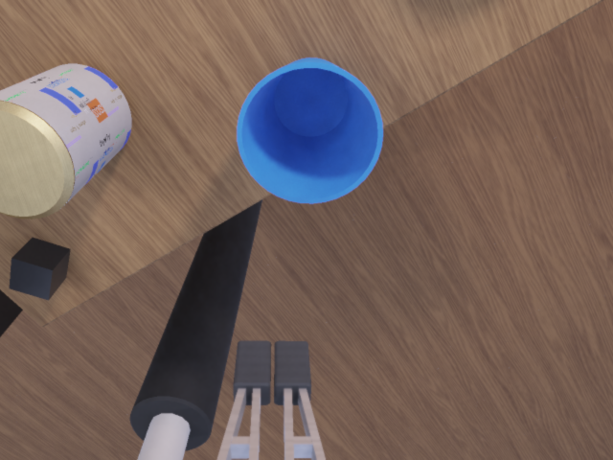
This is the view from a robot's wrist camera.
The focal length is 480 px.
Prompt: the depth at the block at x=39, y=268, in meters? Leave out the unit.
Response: 0.398

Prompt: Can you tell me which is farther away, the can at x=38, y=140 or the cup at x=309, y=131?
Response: cup

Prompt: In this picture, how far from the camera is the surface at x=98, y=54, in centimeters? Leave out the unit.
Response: 34.4

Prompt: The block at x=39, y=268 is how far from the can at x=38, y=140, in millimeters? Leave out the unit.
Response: 177

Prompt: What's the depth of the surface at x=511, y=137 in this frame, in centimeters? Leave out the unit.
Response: 110.3

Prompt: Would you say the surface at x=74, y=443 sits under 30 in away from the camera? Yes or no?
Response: No

